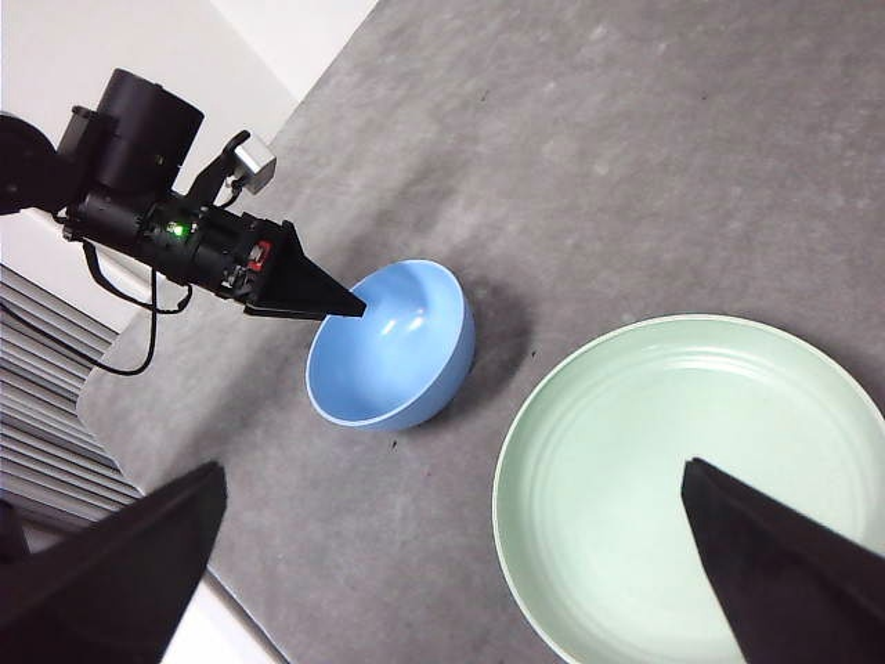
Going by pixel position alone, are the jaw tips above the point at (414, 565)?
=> Yes
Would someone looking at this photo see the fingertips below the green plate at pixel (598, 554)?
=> No
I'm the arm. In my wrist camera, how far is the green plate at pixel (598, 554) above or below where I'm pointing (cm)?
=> Down 16.3 cm
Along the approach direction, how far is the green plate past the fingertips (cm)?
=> 16.7 cm
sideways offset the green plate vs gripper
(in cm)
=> Right 7.7 cm
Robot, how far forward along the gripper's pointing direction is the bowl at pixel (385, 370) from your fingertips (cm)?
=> 33.7 cm
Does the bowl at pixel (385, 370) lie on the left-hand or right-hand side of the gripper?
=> Left
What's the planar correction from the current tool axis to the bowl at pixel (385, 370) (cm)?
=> Left 5.3 cm / down 13.2 cm
